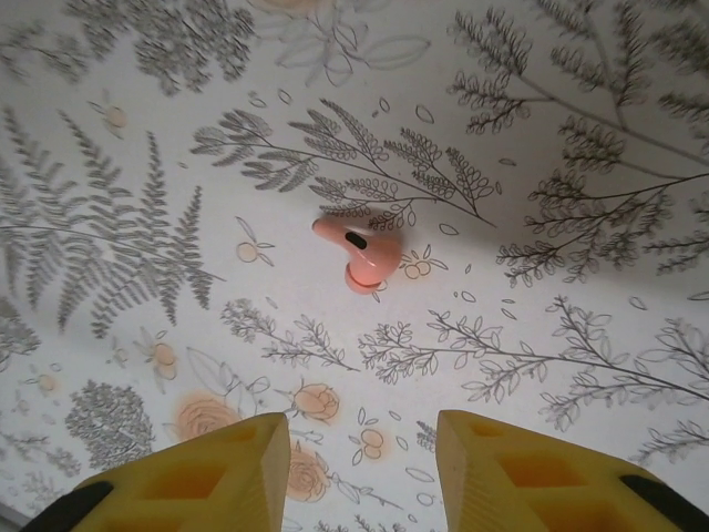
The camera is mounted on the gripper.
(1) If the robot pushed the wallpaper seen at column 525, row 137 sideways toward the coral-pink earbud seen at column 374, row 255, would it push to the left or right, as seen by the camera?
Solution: left
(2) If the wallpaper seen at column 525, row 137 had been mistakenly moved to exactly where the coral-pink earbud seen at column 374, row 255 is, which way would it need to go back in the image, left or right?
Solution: right
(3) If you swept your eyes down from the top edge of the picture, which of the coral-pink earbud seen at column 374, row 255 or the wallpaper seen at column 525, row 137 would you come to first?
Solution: the wallpaper
